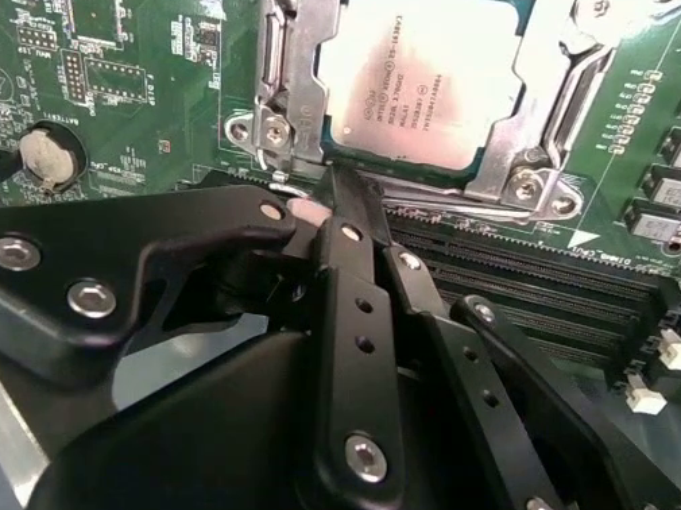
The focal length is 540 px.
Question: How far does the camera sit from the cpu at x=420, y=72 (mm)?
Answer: 129 mm

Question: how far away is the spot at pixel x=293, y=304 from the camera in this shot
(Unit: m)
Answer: 0.112 m

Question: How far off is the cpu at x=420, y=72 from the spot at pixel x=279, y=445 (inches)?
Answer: 3.7 in

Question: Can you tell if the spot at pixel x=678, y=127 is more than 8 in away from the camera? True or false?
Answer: false

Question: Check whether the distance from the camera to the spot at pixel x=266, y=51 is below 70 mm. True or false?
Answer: false

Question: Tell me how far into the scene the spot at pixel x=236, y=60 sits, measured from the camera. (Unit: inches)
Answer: 5.7 in

